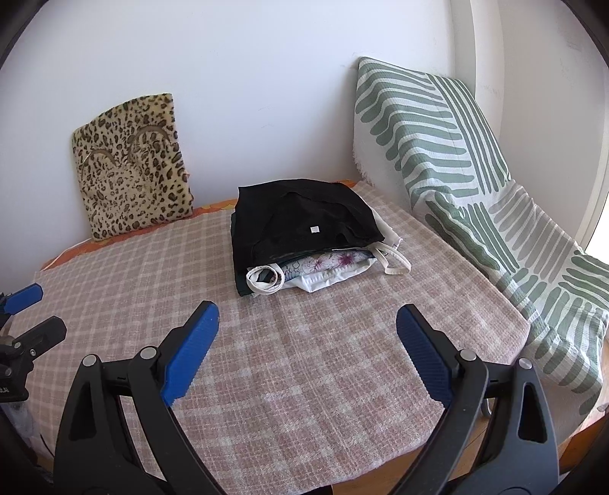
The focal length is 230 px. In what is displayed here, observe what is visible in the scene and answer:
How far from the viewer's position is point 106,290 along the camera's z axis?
342 mm

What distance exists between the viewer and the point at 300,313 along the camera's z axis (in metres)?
0.31

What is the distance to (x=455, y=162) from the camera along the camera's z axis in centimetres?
59.8

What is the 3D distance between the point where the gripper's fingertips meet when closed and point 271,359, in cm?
17.2

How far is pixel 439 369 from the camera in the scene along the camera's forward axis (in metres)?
0.06

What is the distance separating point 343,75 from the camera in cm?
60.8

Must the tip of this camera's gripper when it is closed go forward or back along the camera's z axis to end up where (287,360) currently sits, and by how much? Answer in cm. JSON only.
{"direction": "forward", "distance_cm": 12.6}

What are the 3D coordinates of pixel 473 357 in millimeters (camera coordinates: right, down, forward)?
(61, 43, 62)

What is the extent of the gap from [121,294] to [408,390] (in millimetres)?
489

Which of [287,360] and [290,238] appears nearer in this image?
[287,360]

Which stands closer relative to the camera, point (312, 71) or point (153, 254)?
point (153, 254)

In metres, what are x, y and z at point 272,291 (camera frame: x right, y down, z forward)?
(-0.045, 0.068, 0.305)

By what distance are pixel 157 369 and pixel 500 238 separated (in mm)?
861

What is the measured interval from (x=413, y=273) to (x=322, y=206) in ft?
0.64

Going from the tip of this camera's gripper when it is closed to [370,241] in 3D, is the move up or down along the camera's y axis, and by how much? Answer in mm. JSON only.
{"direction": "up", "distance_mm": 34}

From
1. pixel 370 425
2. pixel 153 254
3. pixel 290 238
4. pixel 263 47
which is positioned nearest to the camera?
pixel 370 425

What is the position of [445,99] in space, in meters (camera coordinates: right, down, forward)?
(0.498, -0.505, 0.629)

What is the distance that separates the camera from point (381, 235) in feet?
1.15

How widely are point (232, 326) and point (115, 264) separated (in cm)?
36.0

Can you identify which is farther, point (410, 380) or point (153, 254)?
point (153, 254)

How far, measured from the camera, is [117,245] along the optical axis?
1.545 ft

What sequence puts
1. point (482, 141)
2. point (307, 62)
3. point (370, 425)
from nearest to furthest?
point (370, 425) < point (307, 62) < point (482, 141)

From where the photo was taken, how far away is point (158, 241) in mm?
472

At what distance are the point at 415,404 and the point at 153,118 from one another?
0.74m

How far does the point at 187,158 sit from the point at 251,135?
201 mm

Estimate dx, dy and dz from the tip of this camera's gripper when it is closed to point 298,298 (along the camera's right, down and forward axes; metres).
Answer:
(-0.013, 0.049, 0.207)

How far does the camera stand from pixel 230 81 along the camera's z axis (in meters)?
0.52
